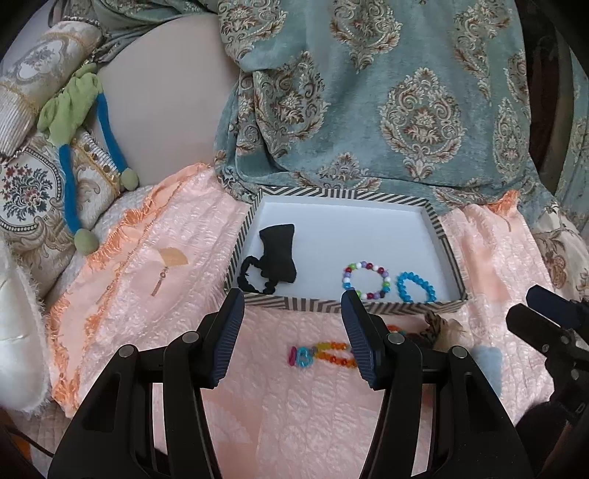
farther object (the teal patterned cloth seen at (387, 111) | the striped-rim tray seen at (331, 305)):
The teal patterned cloth
the surface at (409, 170) range from camera:
43 centimetres
point-to-point distance the teal patterned cloth seen at (387, 111)–the striped-rim tray seen at (331, 305):
41 centimetres
the surface at (133, 193) to the surface at (405, 91) dist:
79 centimetres
